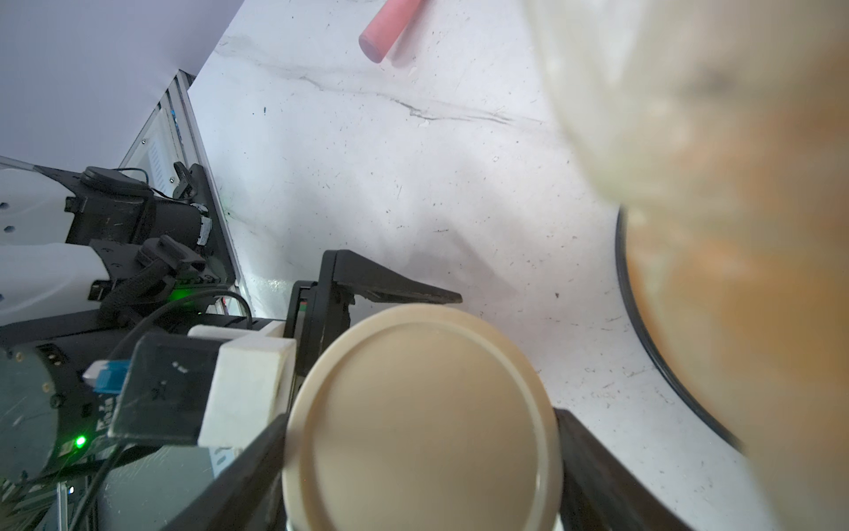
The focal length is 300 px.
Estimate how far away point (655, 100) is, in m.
0.187
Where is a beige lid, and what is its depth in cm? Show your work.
Pixel: (422, 443)
Endpoints: (290, 417), (554, 417)
Span in the image = 554 - 290 = 264 px
True span: about 7.6 cm
Distance = focal length * true span / span in the image = 300 * 7.6 / 264 = 8.6 cm
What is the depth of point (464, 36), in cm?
25.6
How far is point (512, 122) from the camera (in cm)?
22.7
